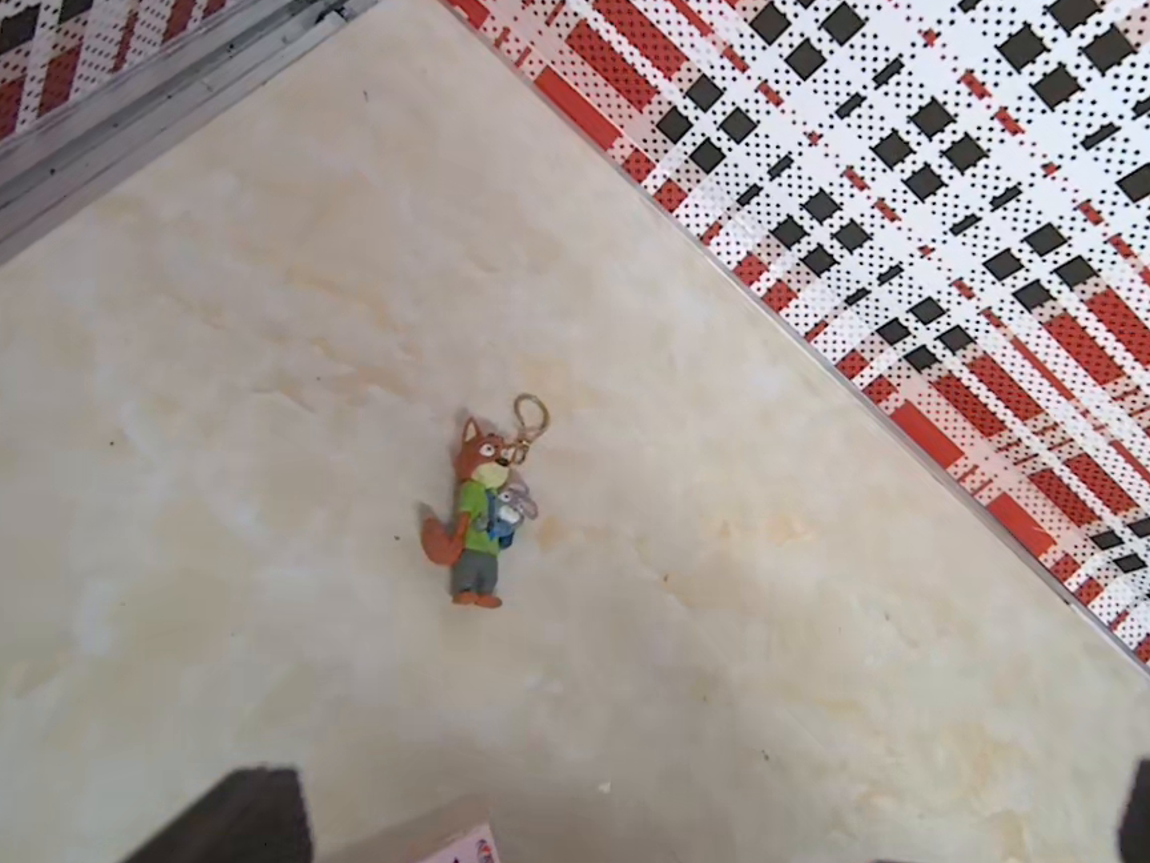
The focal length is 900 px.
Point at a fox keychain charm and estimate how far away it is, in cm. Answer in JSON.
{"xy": [490, 504], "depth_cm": 41.9}
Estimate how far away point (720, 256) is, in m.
0.68
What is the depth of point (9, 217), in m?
0.39
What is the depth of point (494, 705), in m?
0.40
